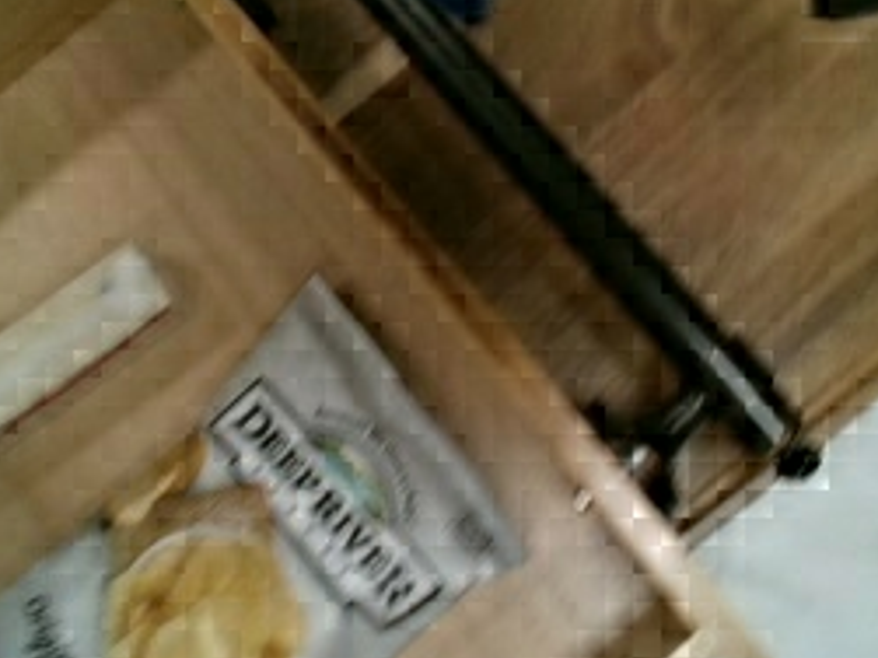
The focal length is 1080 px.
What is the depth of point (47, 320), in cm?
40.1
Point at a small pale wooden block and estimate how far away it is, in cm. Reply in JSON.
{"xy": [22, 362], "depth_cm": 39.9}
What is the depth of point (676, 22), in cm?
45.0
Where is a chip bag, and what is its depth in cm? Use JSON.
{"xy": [260, 593], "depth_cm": 37.5}
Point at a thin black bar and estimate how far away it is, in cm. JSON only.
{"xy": [575, 204], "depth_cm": 37.0}
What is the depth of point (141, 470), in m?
0.428
